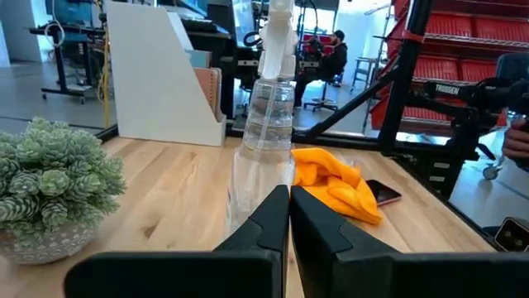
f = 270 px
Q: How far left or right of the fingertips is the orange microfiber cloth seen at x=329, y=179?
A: Right: 102 millimetres.
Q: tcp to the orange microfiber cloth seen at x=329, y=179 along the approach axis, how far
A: 343 millimetres.
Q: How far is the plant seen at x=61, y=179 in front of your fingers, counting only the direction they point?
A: 122 millimetres.
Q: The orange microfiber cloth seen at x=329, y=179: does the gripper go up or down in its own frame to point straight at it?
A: Down.
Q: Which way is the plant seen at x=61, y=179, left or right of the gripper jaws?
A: Left.
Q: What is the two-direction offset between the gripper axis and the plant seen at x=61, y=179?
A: Left: 198 millimetres and down: 51 millimetres.
